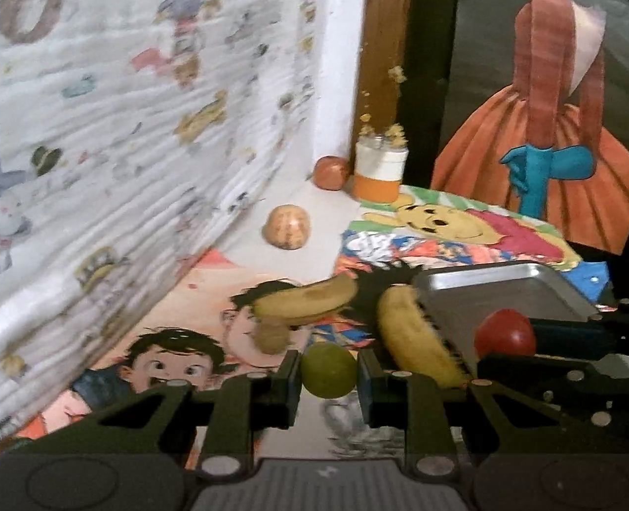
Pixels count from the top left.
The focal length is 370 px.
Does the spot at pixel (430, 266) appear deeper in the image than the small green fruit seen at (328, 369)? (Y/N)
Y
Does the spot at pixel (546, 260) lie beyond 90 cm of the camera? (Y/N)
N
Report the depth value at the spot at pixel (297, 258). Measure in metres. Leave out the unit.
0.414
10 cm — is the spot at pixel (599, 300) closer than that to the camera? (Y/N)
N
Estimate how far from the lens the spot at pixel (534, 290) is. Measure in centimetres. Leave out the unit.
37.2
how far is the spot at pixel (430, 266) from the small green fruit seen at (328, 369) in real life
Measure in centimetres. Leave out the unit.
31.1
